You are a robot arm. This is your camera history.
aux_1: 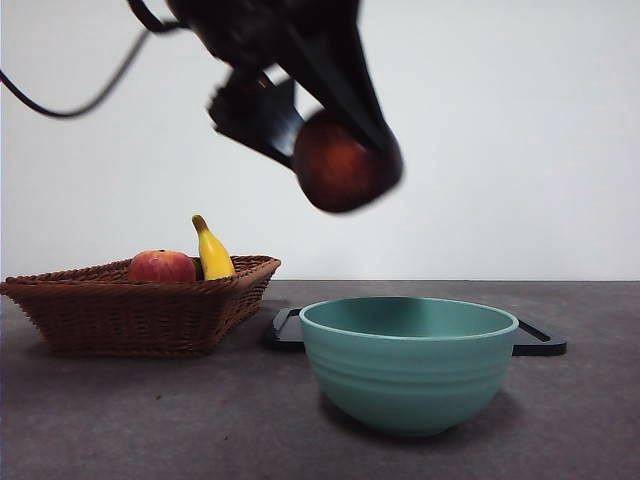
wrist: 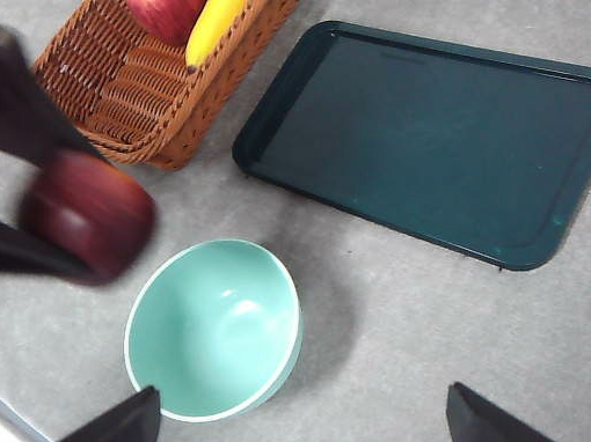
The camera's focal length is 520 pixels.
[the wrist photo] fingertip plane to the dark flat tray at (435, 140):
0.298 m.
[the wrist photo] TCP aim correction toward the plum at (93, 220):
0.083 m to the left, then 0.018 m up.
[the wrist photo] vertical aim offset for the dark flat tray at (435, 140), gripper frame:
0.025 m up.
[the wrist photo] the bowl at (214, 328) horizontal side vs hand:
Left.
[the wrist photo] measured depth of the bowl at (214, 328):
0.377 m.
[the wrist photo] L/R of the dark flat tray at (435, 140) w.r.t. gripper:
Right.
